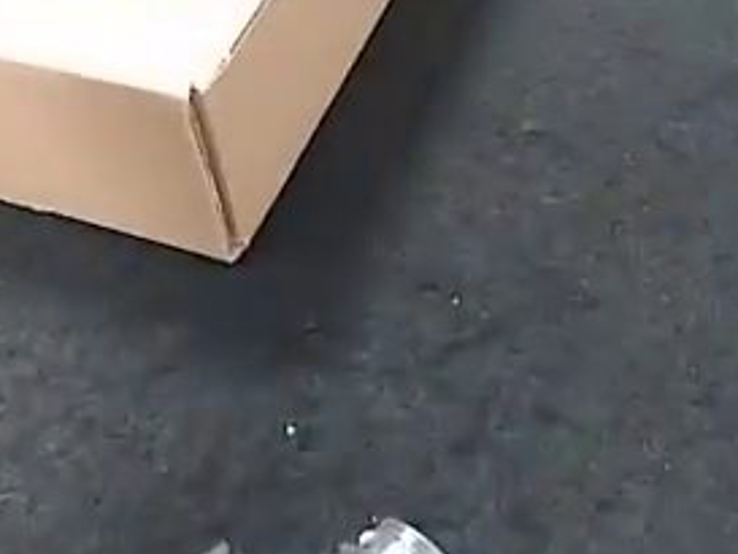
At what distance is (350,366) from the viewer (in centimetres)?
24.2

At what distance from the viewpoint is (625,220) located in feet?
0.84

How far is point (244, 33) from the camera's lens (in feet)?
0.76

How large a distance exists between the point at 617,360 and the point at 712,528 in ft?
0.13

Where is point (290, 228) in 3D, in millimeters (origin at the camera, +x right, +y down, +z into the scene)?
(-17, -10, 265)

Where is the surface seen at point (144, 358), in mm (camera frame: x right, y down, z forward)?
(-46, 17, 248)

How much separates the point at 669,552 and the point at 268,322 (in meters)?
0.09

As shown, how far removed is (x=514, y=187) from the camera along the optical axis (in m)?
0.27

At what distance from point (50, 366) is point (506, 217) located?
10.0cm

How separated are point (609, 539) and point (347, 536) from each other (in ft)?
0.15

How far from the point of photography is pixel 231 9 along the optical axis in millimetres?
307

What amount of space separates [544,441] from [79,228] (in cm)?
11.4

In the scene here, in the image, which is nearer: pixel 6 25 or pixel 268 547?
pixel 268 547

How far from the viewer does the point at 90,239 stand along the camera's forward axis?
0.27 m

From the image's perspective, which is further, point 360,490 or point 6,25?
point 6,25

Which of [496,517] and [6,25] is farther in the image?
[6,25]

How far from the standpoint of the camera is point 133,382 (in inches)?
9.65

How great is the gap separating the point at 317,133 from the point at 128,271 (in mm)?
54

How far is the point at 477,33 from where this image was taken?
0.29 metres

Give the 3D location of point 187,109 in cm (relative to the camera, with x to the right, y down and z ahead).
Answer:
(-3.2, -3.0, 22.3)

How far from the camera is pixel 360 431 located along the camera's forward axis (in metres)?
0.23
